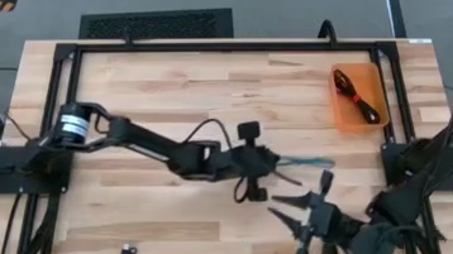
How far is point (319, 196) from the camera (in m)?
0.729
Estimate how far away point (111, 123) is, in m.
0.724
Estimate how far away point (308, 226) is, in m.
0.728
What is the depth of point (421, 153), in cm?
87.7
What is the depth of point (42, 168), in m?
0.897
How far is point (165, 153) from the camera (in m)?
0.783
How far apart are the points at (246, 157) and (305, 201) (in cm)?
14.9
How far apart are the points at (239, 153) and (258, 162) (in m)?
0.086
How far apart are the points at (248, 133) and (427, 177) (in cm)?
38.4
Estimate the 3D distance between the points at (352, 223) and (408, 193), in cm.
10.6
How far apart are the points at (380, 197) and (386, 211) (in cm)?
2.5
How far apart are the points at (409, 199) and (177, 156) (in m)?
0.427
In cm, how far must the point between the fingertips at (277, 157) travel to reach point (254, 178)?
9.3
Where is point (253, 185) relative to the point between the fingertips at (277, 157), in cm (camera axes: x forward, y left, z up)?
-6.2, 6.4, -5.6
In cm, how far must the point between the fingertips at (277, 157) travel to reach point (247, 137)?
11.5
